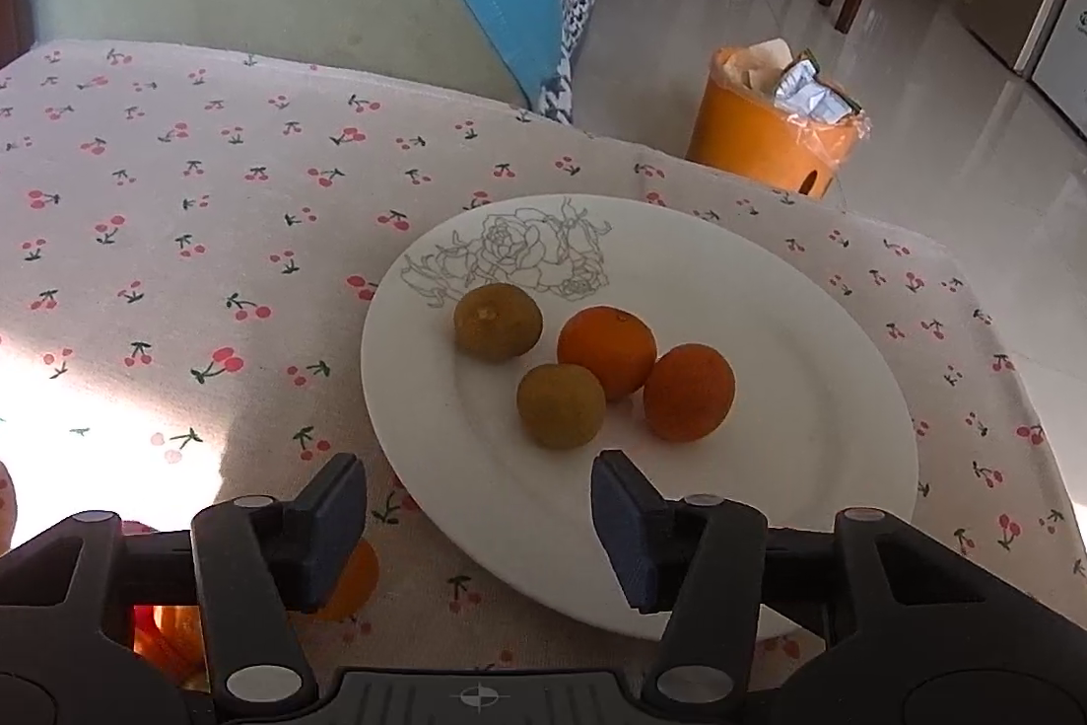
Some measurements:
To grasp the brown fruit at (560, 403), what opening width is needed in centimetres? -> 2.8 cm
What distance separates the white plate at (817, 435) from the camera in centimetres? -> 25.1 cm
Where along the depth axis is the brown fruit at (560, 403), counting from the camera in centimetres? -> 22.2 cm
